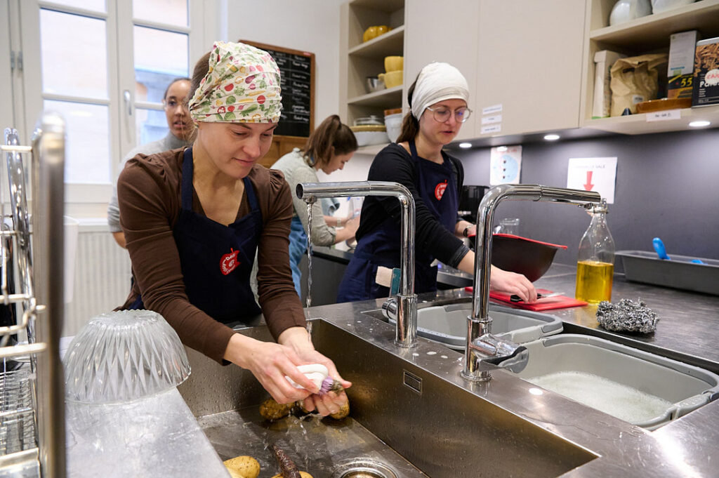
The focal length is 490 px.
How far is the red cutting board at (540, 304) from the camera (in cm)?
128.0
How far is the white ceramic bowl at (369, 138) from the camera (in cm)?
284.2
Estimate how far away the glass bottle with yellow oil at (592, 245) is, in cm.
131.1
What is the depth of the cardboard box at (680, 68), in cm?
150.6
